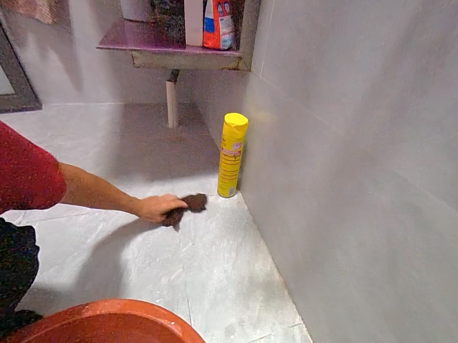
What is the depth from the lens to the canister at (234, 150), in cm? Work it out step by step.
Edge pixels: (237, 113), (223, 198)
True size parallel to the image plane ≈ 26.2 cm
Size in the image = √((237 - 223)² + (198 - 113)²) = 86 px
Focal length ≈ 200 px
Depth = focal length · true size / size in the image = 200 · 26.2 / 86 = 60.9 cm
